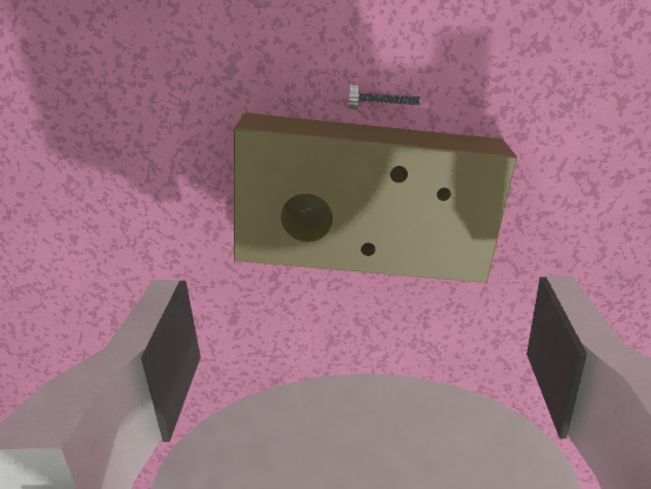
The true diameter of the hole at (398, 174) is 0.2 inches.
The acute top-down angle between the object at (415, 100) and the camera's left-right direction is 2 deg.
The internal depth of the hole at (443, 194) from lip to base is 0.2 inches.
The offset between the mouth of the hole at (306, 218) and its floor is 0.5 inches.
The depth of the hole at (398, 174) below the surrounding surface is 0.3 inches.
